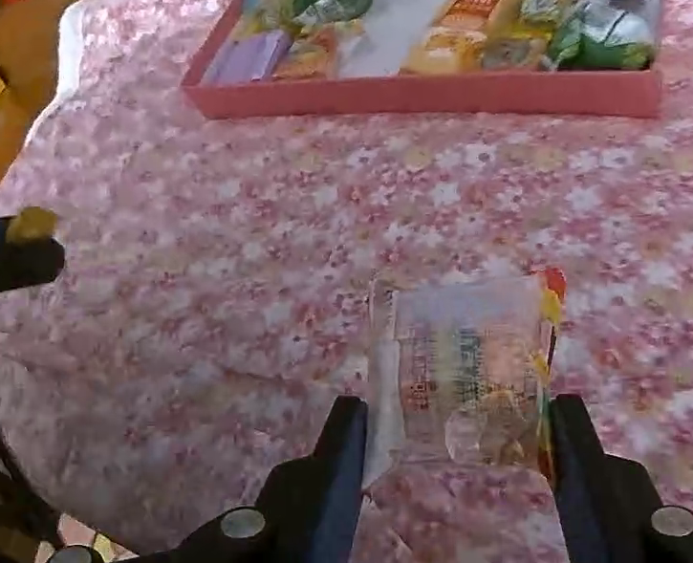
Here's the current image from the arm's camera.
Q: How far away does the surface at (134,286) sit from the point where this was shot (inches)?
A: 11.7in
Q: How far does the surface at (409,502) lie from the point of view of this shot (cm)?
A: 17.7cm
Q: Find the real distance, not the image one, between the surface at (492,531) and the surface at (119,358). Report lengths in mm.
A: 192mm
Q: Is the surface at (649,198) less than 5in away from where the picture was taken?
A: no
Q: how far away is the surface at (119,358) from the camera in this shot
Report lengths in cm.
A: 27.1cm
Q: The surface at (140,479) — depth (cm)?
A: 22.0cm
